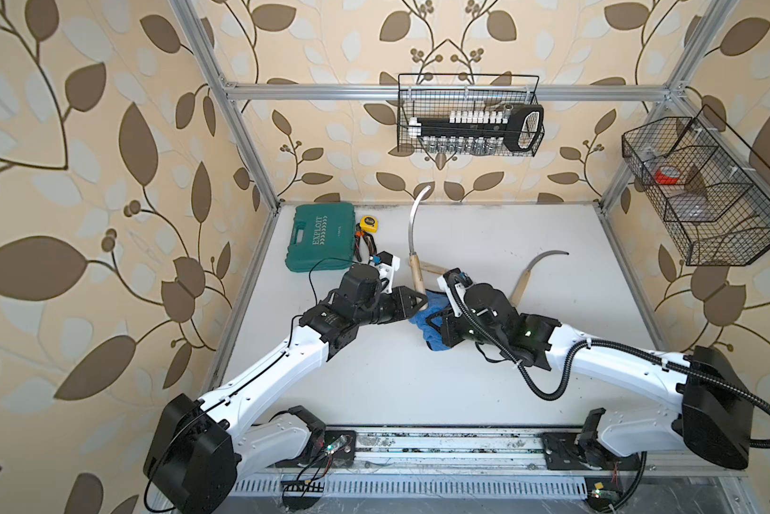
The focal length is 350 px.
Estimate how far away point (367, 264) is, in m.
0.65
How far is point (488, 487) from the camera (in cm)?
71.6
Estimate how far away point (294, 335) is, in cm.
54.6
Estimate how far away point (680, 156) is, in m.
0.87
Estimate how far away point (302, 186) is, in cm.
121.0
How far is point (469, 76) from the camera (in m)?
0.92
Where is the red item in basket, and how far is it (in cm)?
(660, 178), 82.8 cm
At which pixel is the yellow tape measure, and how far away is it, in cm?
(368, 223), 114.6 cm
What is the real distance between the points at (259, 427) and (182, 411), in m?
0.18
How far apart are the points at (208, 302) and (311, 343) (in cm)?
53.2
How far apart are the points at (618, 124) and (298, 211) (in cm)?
101.8
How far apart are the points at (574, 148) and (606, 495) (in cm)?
90.4
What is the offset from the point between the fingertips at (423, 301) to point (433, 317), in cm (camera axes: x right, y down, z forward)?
2.0, 3.0, -2.9
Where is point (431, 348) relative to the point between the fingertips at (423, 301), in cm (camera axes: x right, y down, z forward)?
1.9, 11.4, 2.3
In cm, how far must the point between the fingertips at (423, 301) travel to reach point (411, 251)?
11.8
